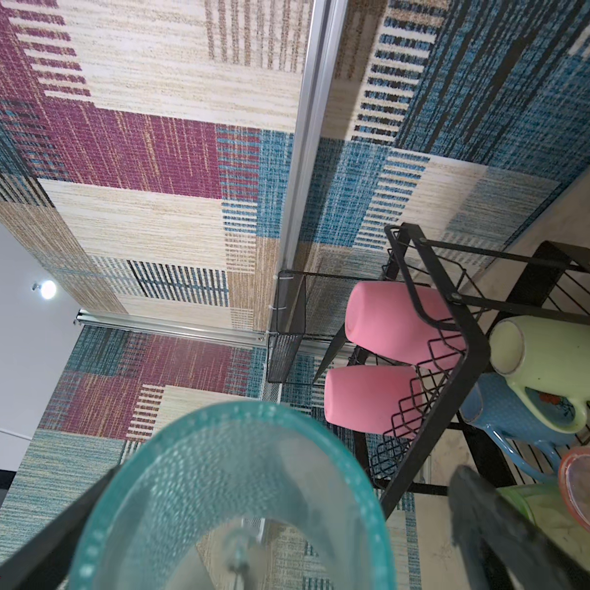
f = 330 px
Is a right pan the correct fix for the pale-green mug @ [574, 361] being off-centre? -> yes
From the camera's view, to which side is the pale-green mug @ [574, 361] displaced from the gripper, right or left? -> right
